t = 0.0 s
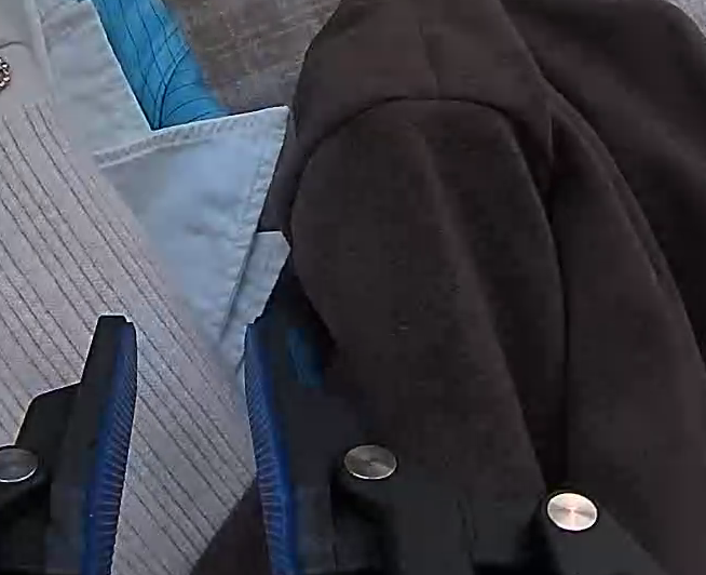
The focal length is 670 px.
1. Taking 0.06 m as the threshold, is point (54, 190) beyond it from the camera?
Yes
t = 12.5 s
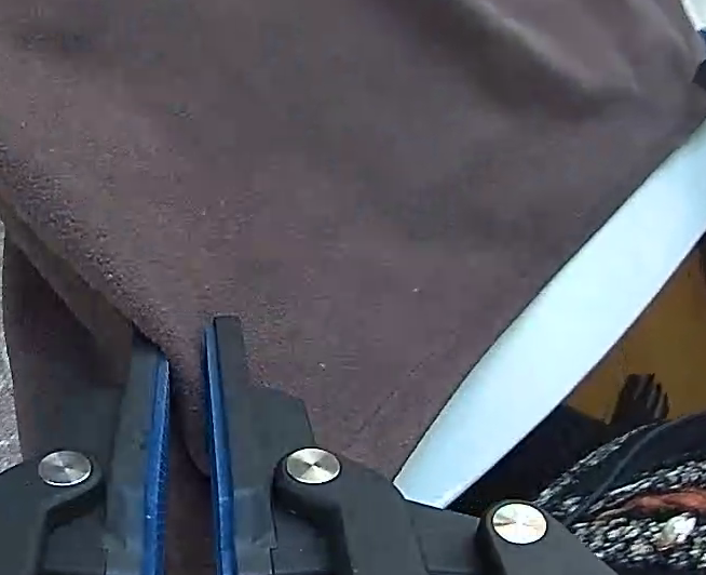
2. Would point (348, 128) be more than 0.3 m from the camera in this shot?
No
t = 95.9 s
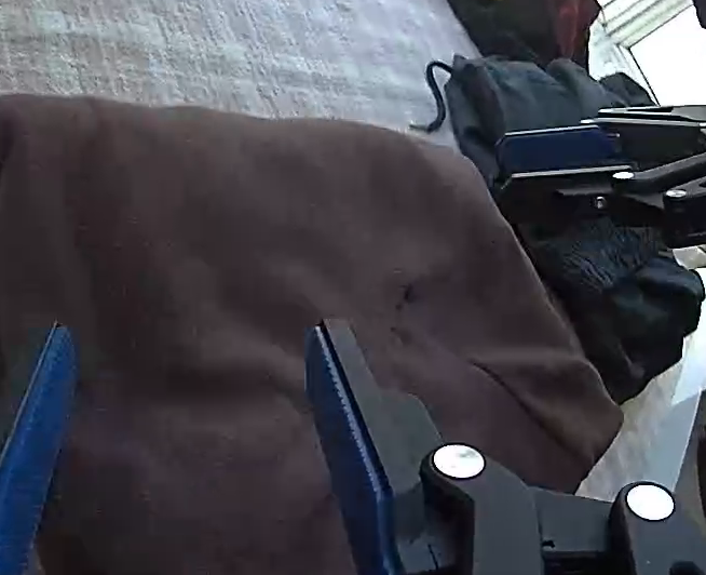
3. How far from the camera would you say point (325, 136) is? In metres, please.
The camera is separated from point (325, 136) by 0.245 m.
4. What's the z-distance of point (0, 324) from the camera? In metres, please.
The photo places point (0, 324) at a depth of 0.152 m.
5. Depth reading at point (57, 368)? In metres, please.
Seen from the camera, point (57, 368) lies at a depth of 0.101 m.
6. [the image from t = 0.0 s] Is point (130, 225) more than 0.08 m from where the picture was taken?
Yes
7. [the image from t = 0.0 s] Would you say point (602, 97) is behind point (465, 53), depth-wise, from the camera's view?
Yes
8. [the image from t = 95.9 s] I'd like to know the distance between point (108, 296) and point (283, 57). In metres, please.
Taking depth into account, point (108, 296) and point (283, 57) are 0.201 m apart.
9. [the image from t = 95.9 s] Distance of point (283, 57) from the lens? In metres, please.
Looking through the camera, point (283, 57) is about 0.322 m away.
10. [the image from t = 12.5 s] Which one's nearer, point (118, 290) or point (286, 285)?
Between point (118, 290) and point (286, 285), the one more in the foreground is point (118, 290).
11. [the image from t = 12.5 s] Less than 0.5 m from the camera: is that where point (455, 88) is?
Yes
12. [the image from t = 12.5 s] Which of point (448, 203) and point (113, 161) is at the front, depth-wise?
When point (448, 203) and point (113, 161) are compared by distance to the camera, the closer is point (113, 161).
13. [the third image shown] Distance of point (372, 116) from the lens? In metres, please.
The range from the camera to point (372, 116) is 0.372 m.
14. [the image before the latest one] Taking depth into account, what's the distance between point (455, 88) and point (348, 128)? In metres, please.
From point (455, 88) to point (348, 128) it is 0.049 m.
